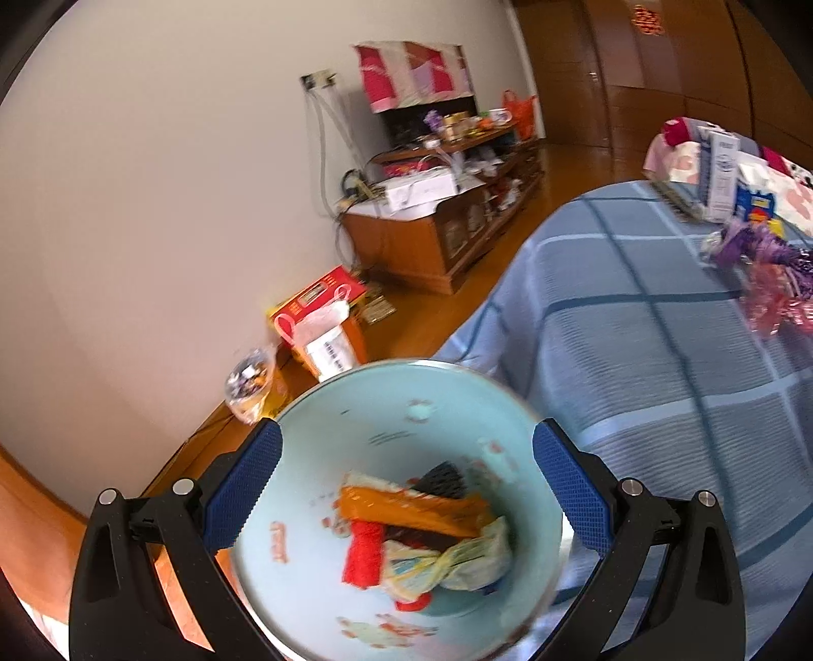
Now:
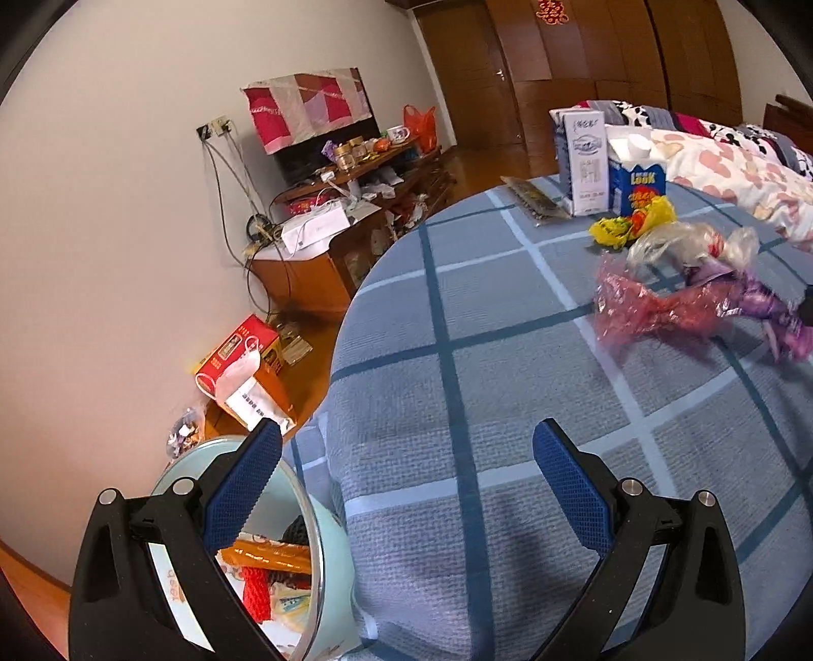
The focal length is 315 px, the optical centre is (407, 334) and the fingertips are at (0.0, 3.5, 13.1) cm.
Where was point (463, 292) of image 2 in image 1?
[644, 259]
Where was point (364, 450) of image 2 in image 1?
[608, 373]
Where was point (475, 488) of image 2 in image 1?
[704, 408]
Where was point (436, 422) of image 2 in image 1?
[661, 354]
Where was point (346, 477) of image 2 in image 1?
[590, 398]
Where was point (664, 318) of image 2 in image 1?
[788, 314]
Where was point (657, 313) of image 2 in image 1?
[785, 306]
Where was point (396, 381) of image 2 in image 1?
[617, 318]
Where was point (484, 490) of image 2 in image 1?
[712, 409]
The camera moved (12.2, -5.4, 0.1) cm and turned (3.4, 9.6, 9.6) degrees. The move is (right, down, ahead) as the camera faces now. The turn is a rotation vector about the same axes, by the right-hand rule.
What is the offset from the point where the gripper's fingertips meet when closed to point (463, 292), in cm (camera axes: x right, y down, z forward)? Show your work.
In image 1: (644, 259)
Lens distortion: too large to triangulate
Estimated depth: about 26.8 cm
Right of the camera = (x - centre x) * depth / focal length = (463 - 407) * 26.8 / 315 = 4.8 cm
Down from the camera = (y - centre y) * depth / focal length = (292 - 334) * 26.8 / 315 = -3.6 cm
From the fingertips = (right, down, depth) - fingertips = (4.8, -3.6, 26.8) - (0.0, 3.5, 13.1) = (4.8, -7.1, 13.7) cm
Between the fingers? no
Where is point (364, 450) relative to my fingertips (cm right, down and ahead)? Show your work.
In image 1: (608, 373)
Lens distortion: too large to triangulate
Estimated depth: about 17.7 cm
Right of the camera: about -2.6 cm
Down from the camera: about 6.9 cm
From the fingertips = (right, down, depth) - fingertips = (-2.6, 6.9, 17.7) - (0.0, 3.5, 13.1) = (-2.6, 3.4, 4.6) cm
Between the fingers? no
